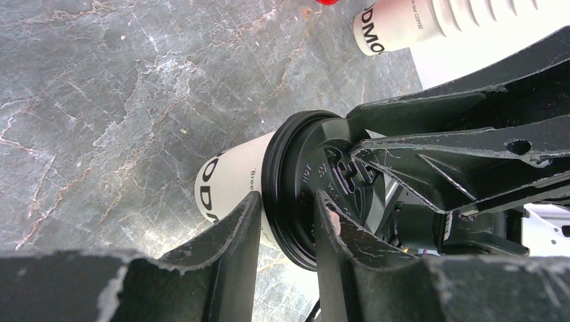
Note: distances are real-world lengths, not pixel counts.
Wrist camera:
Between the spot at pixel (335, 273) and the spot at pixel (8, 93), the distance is 196 millimeters.
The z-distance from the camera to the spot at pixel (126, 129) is 196 millimeters.
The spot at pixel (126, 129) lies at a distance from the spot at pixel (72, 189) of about 49 millimeters.
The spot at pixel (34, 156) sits 162 millimeters from the camera.
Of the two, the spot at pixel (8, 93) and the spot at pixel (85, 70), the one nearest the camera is the spot at pixel (8, 93).
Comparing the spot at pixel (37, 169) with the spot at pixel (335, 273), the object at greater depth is the spot at pixel (37, 169).
